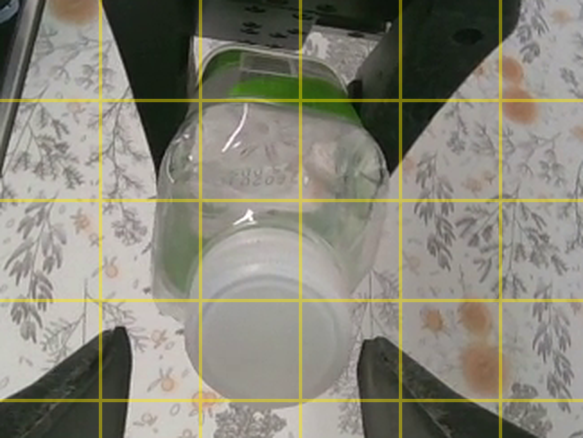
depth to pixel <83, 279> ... 48 cm
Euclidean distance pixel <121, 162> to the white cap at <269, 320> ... 42 cm
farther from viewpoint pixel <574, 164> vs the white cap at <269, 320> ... Pixel <574, 164>
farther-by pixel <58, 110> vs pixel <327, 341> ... 40 cm
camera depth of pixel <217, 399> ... 47 cm
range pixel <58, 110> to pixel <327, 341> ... 45 cm
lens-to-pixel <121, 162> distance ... 53 cm
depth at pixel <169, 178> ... 17 cm
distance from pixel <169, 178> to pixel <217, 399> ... 34 cm
